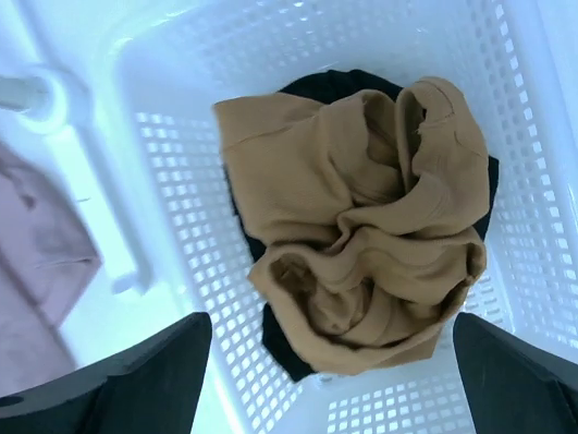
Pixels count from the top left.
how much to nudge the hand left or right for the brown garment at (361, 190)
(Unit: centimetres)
1.8 cm right, roughly.
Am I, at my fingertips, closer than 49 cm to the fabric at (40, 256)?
yes
